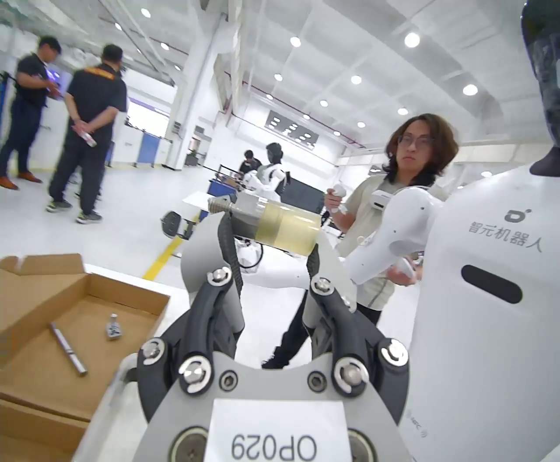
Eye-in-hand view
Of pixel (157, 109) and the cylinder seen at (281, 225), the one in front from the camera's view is the cylinder seen at (281, 225).
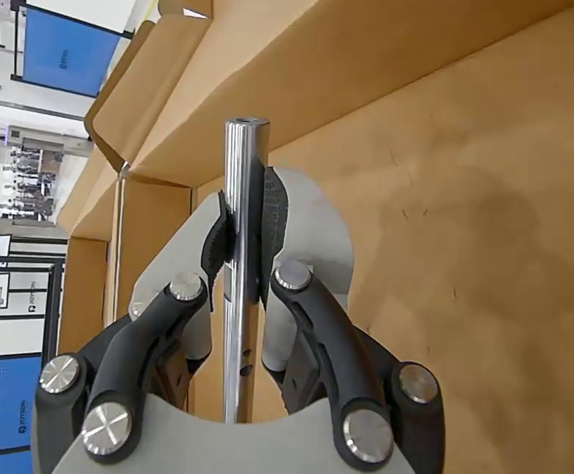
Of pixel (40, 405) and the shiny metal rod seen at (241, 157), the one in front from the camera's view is pixel (40, 405).
